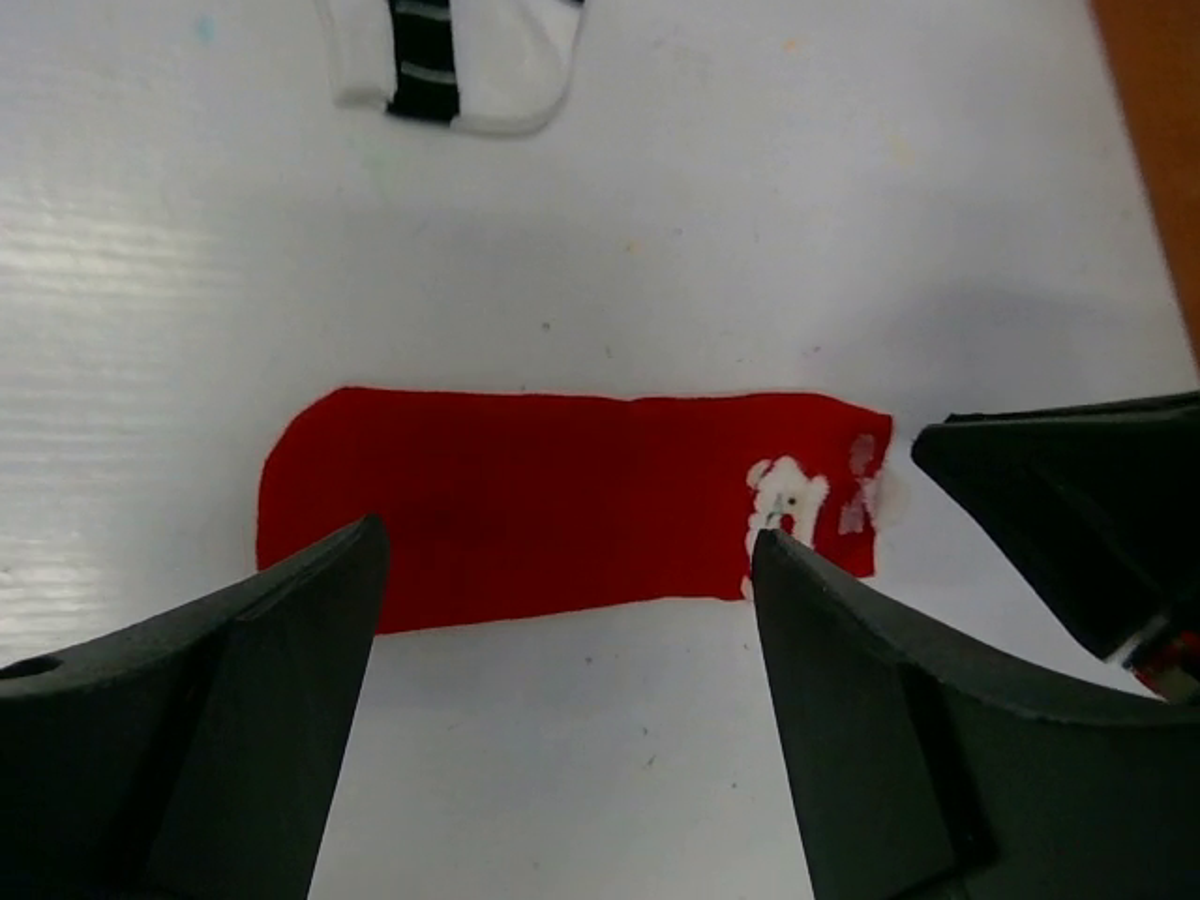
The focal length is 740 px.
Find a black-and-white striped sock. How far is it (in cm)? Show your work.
Position in the image: (464, 64)
Edge pixels: (330, 67), (570, 67)
Span in pixels = 570 - 330 = 240 px
Physical span ≈ 7.6 cm
Depth = focal length × physical span / span in pixels = 740 × 7.6 / 240 = 23.4 cm
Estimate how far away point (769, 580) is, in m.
0.14
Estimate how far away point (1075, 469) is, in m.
0.20
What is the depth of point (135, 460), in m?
0.21
